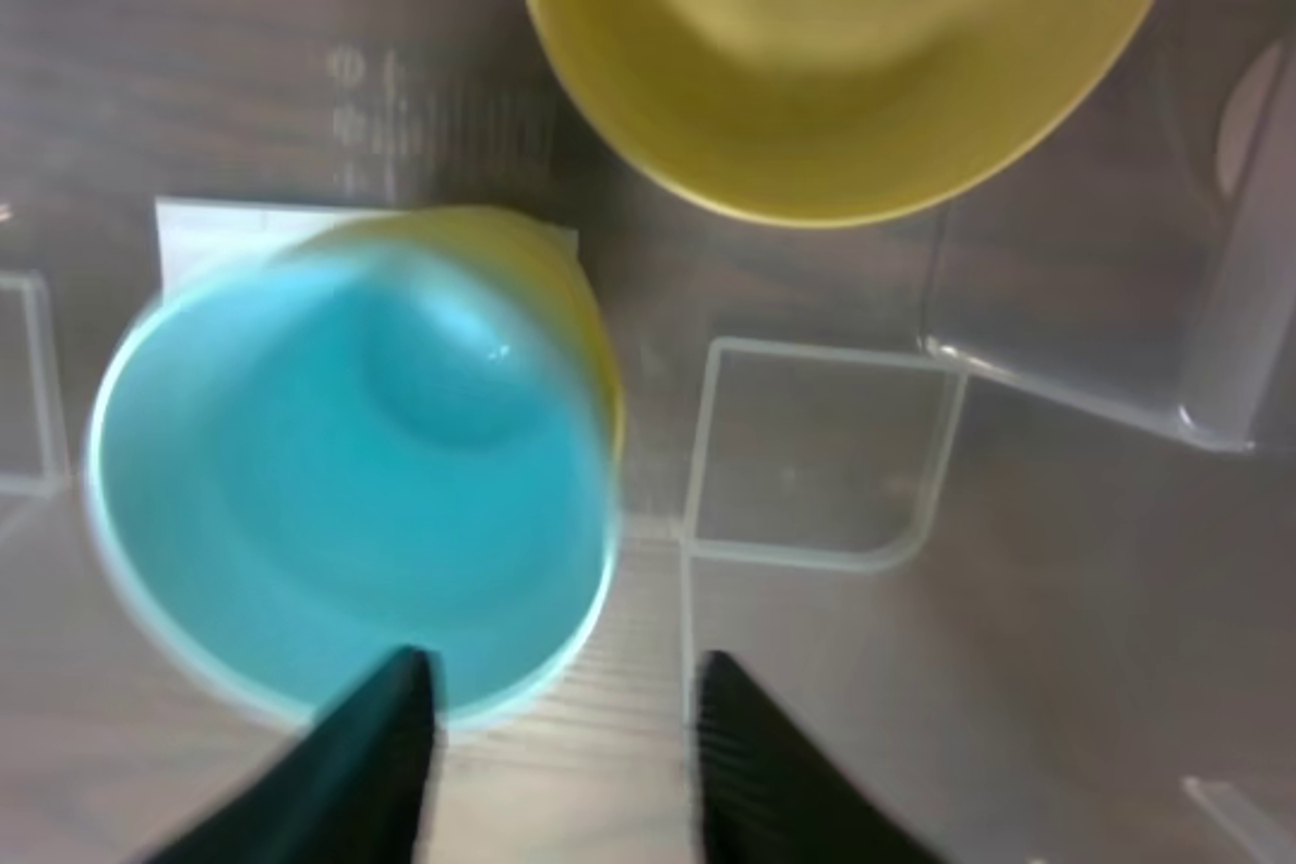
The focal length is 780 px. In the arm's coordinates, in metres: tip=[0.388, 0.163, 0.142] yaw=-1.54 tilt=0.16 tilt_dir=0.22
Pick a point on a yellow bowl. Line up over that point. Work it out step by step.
Yellow bowl: at (812, 111)
Spot straight below the gripper: (574, 409)
Offset right in the picture ≈ 0.059 m
Offset up in the picture ≈ 0.083 m
Picture right, in the arm's axes = (cos(yaw), sin(yaw)) = (cos(-1.54), sin(-1.54)) = (0.031, -1.000)
Picture up, in the arm's axes = (-sin(yaw), cos(yaw)) = (1.000, 0.031)
Move = offset right × picture right + offset up × picture up = 0.059 × (0.031, -1.000) + 0.083 × (1.000, 0.031) = (0.085, -0.056) m
New position = tip + move = (0.388, 0.163) + (0.085, -0.056) = (0.473, 0.107) m
Distance to move = √(0.085² + (-0.056)²) = 0.102 m
Lined up before the move (within 0.02 m)? 0.102 ≥ 0.02, so no
